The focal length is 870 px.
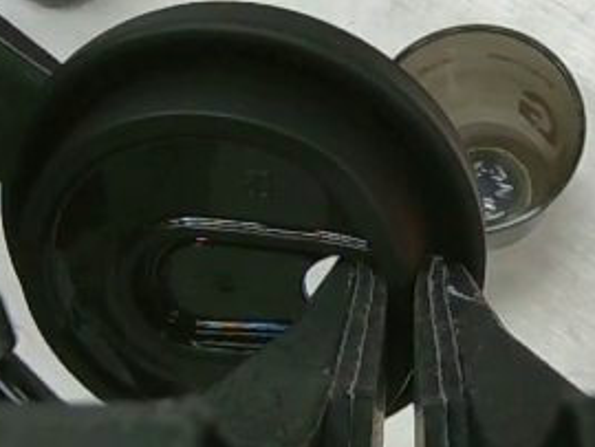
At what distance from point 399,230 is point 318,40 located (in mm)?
33

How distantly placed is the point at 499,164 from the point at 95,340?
0.30 m

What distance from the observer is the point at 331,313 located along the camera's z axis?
0.11m

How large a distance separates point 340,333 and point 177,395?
71 mm

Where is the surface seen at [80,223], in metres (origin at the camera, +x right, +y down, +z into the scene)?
(-0.036, 0.000, 0.150)

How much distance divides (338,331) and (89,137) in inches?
2.25

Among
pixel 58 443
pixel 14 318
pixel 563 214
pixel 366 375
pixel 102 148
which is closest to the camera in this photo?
pixel 58 443

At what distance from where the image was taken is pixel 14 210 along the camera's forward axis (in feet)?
0.52

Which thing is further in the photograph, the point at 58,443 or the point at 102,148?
the point at 102,148

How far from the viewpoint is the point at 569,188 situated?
1.353 feet

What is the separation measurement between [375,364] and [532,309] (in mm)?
313

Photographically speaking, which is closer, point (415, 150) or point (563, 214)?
point (415, 150)

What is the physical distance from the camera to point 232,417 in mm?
81

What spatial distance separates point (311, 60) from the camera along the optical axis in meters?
0.14

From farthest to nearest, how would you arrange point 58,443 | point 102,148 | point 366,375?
1. point 102,148
2. point 366,375
3. point 58,443

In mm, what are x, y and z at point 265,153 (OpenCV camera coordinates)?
(-5, -11, 136)

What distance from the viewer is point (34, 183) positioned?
6.03 inches

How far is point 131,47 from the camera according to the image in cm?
14.2

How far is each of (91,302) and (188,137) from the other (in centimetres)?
4.0

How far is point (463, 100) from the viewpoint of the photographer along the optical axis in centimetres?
39.4

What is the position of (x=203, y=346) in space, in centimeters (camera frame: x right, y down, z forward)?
(-1.6, 2.2, 16.1)

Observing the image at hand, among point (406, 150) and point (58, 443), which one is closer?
point (58, 443)

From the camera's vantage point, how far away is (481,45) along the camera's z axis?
1.163 feet
